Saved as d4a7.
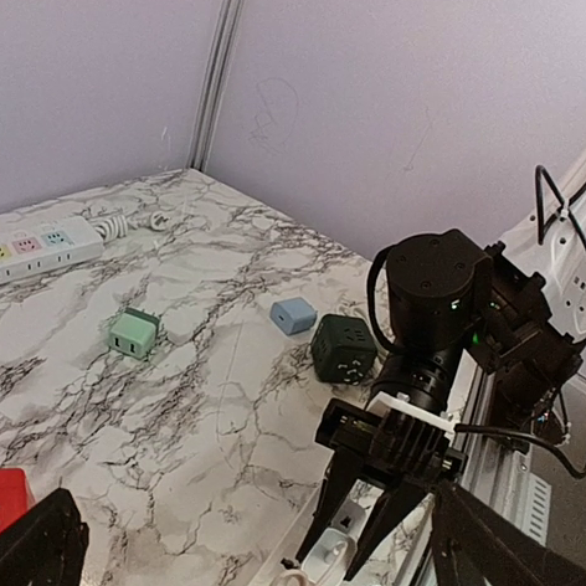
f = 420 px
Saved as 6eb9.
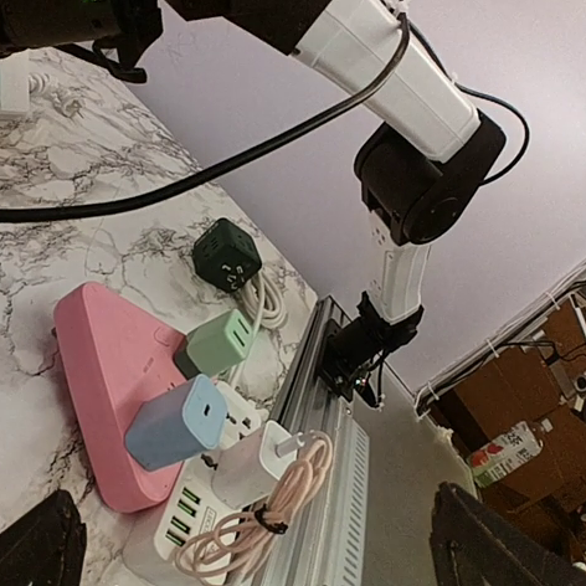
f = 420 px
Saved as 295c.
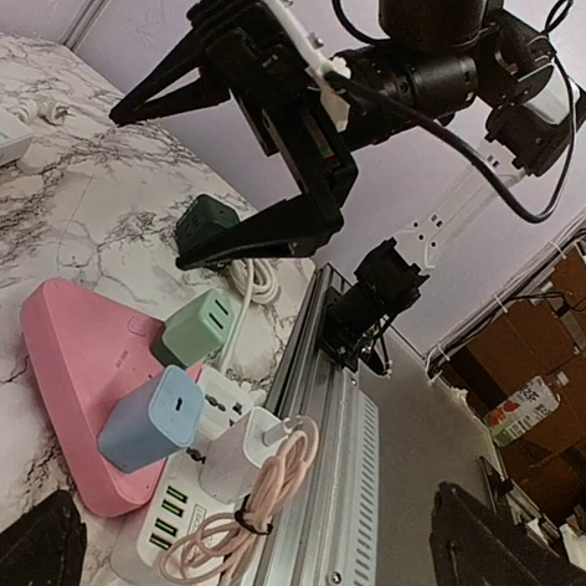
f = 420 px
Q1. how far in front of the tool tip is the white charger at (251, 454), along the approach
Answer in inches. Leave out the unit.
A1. 3.5

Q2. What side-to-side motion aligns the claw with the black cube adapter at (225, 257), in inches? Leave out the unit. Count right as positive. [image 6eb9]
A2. -1.3

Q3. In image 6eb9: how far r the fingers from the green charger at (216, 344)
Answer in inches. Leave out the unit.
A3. 7.0

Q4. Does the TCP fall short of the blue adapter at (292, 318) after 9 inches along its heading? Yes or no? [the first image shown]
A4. Yes

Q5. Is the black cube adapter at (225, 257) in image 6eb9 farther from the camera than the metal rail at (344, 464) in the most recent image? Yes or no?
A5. Yes

